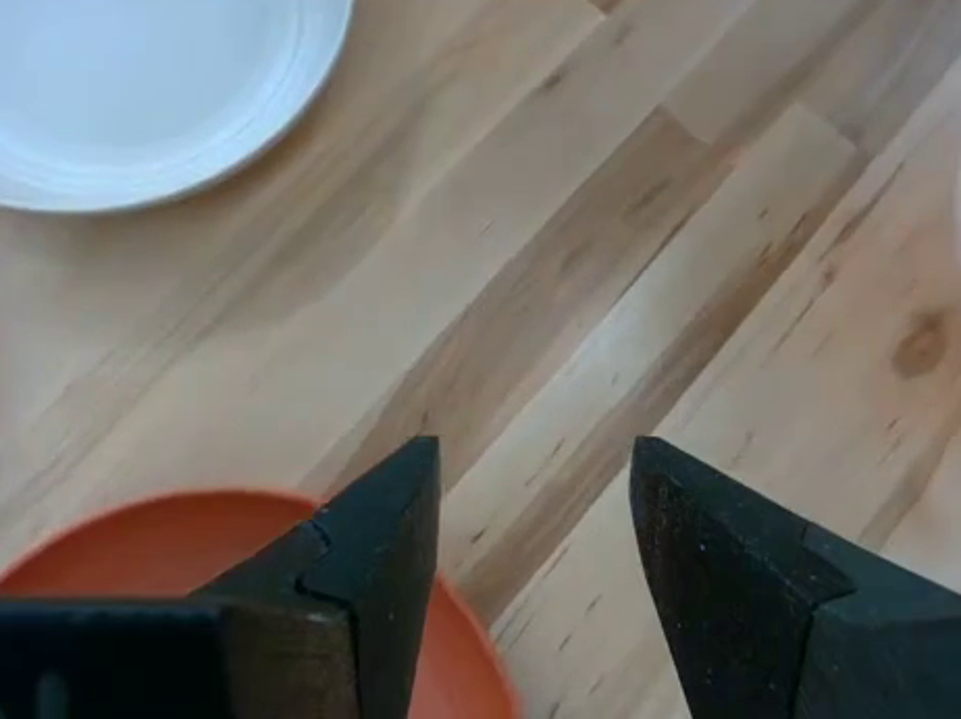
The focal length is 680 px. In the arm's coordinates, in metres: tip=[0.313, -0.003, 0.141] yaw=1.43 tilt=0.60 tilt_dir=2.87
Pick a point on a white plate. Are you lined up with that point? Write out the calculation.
White plate: at (69, 92)
Spot straight below the gripper: (474, 499)
Gap right in the picture ≈ -0.166 m
Gap up in the picture ≈ 0.160 m
Picture right, in the arm's axes = (cos(yaw), sin(yaw)) = (cos(1.43), sin(1.43)) = (0.140, 0.990)
Picture up, in the arm's axes = (-sin(yaw), cos(yaw)) = (-0.990, 0.140)
Move = gap right × picture right + gap up × picture up = -0.166 × (0.140, 0.990) + 0.160 × (-0.990, 0.140) = (-0.182, -0.142) m
Goal = tip + move = (0.313, -0.003) + (-0.182, -0.142) = (0.131, -0.145) m
Distance to move = √((-0.182)² + (-0.142)²) = 0.231 m
Lined up (within 0.02 m)? 0.231 ≥ 0.02, so no
